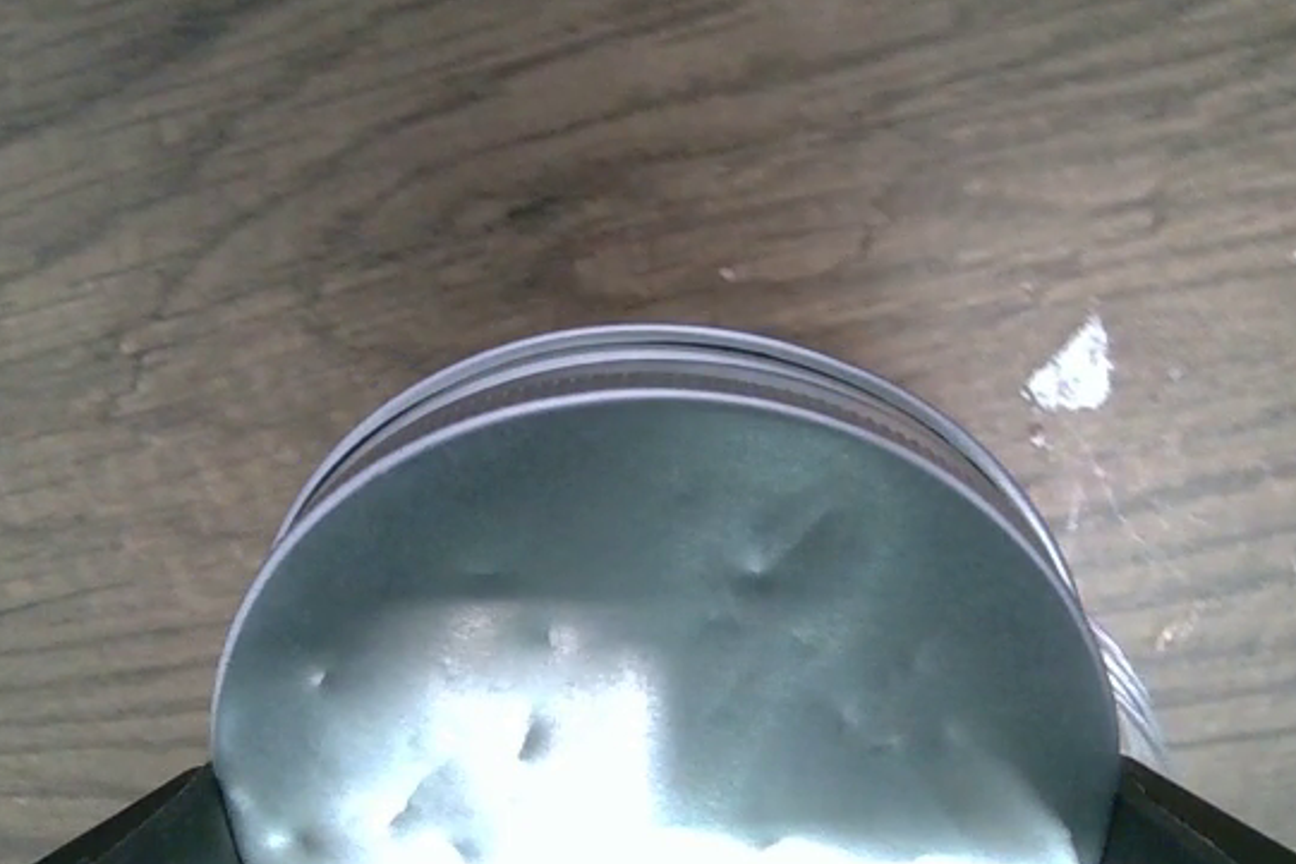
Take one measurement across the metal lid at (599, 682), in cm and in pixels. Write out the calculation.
True span ≈ 7.7 cm
Opposite edges: (216, 682), (1107, 682)
Span in the image = 1107 - 216 = 891 px
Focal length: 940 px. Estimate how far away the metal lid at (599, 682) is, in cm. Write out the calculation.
Distance from the camera = focal length × true span / span in the image = 940 × 7.7 / 891 = 8.1 cm
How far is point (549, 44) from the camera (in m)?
0.14
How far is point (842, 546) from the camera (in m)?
0.07
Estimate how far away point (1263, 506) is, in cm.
16.2
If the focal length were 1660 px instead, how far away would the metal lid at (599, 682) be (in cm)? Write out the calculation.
Distance from the camera = focal length × true span / span in the image = 1660 × 7.7 / 891 = 14.3 cm
